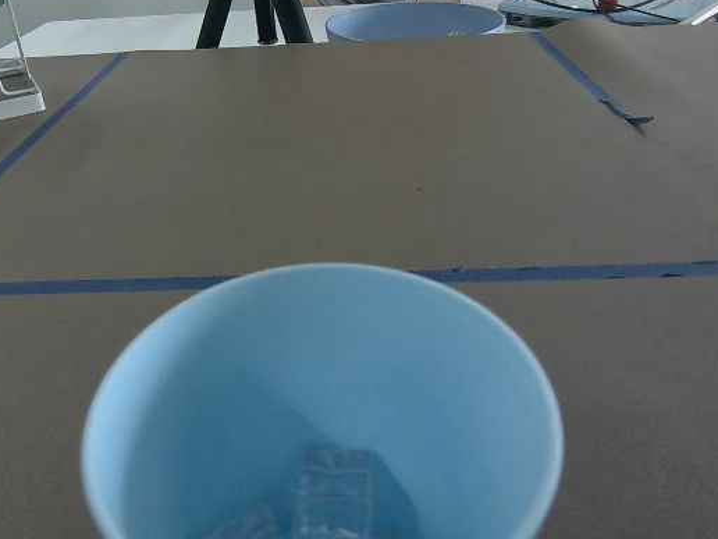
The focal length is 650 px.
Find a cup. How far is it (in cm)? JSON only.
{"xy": [370, 358], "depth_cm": 15.8}
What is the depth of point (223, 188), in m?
0.369
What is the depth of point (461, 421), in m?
0.150
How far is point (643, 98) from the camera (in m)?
0.453
